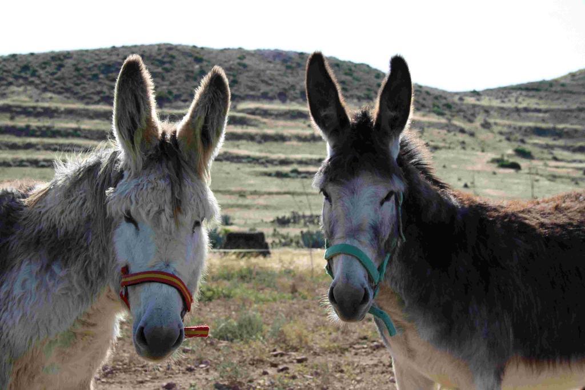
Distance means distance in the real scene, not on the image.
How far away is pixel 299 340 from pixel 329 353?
45 cm

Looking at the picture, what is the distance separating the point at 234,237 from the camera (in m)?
19.1

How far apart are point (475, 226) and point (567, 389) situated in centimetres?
147

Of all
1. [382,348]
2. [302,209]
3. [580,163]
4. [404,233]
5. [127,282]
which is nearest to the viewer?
[127,282]

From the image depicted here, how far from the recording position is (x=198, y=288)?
3514mm

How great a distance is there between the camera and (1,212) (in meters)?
3.85

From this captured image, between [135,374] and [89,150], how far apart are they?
389 centimetres

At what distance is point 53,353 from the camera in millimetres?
3482

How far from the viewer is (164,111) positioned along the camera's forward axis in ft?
197

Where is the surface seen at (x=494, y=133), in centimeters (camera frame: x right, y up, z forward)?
(2558, 781, 7700)

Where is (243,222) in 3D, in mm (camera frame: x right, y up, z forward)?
(-2591, -1455, 32250)

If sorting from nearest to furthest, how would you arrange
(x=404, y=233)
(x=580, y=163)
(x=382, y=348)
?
(x=404, y=233)
(x=382, y=348)
(x=580, y=163)

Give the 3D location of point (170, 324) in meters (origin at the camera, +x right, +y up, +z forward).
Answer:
(-0.60, -0.64, 3.01)

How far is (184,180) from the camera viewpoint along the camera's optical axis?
3379mm

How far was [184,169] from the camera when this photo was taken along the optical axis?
11.3 feet

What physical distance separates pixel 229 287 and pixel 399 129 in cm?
814

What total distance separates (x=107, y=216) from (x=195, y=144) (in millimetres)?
642

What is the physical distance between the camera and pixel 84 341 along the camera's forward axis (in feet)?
11.7

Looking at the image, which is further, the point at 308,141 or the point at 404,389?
the point at 308,141

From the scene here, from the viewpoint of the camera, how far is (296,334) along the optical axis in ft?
27.4

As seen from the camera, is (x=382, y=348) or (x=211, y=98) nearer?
(x=211, y=98)

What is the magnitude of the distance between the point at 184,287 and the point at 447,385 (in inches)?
79.8

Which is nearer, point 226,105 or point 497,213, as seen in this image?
point 226,105
